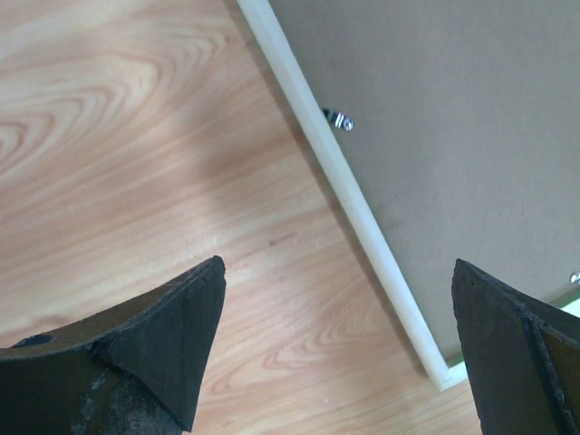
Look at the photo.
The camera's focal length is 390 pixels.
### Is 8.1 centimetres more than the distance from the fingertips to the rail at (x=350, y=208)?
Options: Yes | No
No

